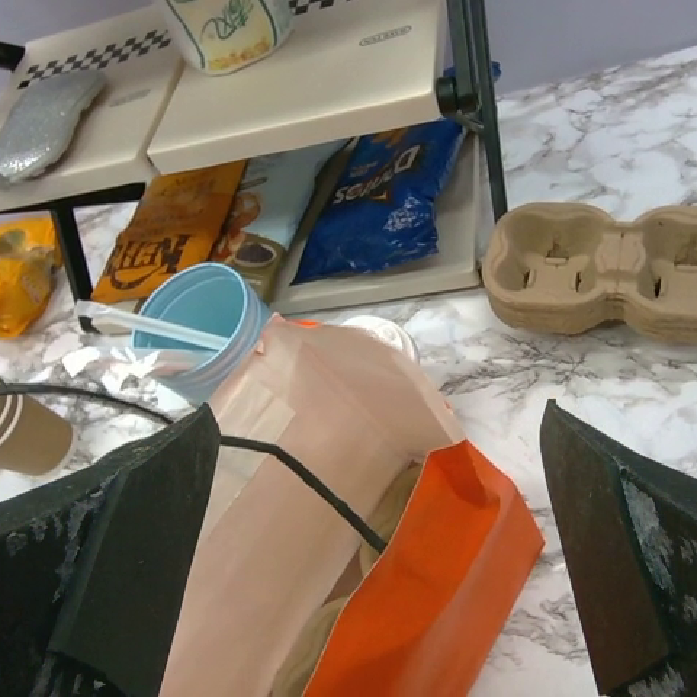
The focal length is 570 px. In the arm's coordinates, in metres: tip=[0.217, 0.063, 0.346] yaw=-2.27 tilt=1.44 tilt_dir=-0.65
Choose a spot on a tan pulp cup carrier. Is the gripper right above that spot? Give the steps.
Tan pulp cup carrier: at (684, 275)
Going straight down, the gripper lands at: (528, 606)
Gap right in the picture ≈ 0.163 m
Gap up in the picture ≈ 0.241 m
Picture right, in the arm's axes = (cos(yaw), sin(yaw)) = (cos(-2.27), sin(-2.27)) = (-0.644, -0.765)
Picture up, in the arm's axes = (-sin(yaw), cos(yaw)) = (0.765, -0.644)
Move = gap right * picture right + gap up * picture up = 0.163 * (-0.644, -0.765) + 0.241 * (0.765, -0.644) = (0.079, -0.280) m
New position = tip + move = (0.217, 0.063) + (0.079, -0.280) = (0.296, -0.217) m
Distance to move = sqrt(0.079^2 + (-0.280)^2) = 0.291 m
Lined up (within 0.02 m)? 0.291 >= 0.02, so no
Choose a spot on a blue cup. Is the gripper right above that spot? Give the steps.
Blue cup: at (208, 296)
Going straight down, the gripper lands at: (528, 606)
Gap right in the picture ≈ -0.235 m
Gap up in the picture ≈ 0.247 m
Picture right, in the arm's axes = (cos(yaw), sin(yaw)) = (cos(-2.27), sin(-2.27)) = (-0.644, -0.765)
Picture up, in the arm's axes = (-sin(yaw), cos(yaw)) = (0.765, -0.644)
Move = gap right * picture right + gap up * picture up = -0.235 * (-0.644, -0.765) + 0.247 * (0.765, -0.644) = (0.340, 0.021) m
New position = tip + move = (0.217, 0.063) + (0.340, 0.021) = (0.557, 0.084) m
Distance to move = sqrt(0.340^2 + 0.021^2) = 0.341 m
Lined up (within 0.02 m)? 0.341 >= 0.02, so no
